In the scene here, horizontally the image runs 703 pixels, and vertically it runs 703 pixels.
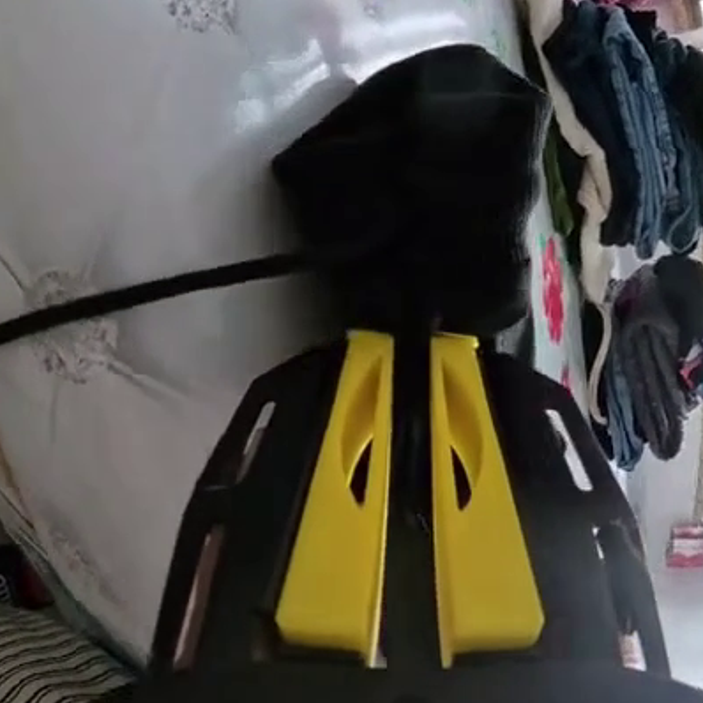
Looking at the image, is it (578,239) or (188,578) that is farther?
(578,239)

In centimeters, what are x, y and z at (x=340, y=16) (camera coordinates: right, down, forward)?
(-1.0, -15.7, 20.3)

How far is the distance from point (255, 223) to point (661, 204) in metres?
0.635

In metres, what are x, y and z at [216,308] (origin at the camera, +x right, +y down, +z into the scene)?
(-0.044, -0.014, 0.157)

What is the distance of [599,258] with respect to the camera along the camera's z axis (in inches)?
27.61

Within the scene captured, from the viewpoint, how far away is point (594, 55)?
0.479m

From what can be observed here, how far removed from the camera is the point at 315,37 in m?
0.187

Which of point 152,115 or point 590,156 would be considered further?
point 590,156

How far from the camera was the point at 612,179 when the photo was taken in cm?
57.9

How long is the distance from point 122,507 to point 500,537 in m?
0.115

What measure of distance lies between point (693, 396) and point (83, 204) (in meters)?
0.984

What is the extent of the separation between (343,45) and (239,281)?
131 millimetres

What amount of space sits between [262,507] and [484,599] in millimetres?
38

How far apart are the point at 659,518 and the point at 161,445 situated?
263.7cm

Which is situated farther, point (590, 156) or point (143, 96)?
point (590, 156)

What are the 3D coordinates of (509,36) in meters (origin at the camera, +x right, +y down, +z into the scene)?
(0.168, -0.357, 0.472)

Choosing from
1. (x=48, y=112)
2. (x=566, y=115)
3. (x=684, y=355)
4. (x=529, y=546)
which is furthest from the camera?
(x=684, y=355)

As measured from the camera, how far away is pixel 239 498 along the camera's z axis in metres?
0.080

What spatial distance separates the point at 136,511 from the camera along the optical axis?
143 mm

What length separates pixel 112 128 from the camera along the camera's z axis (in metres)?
0.122

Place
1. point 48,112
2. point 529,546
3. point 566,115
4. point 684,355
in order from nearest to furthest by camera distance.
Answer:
point 529,546 < point 48,112 < point 566,115 < point 684,355

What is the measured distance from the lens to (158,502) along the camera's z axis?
14.8 cm

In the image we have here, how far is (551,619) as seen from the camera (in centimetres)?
6.0
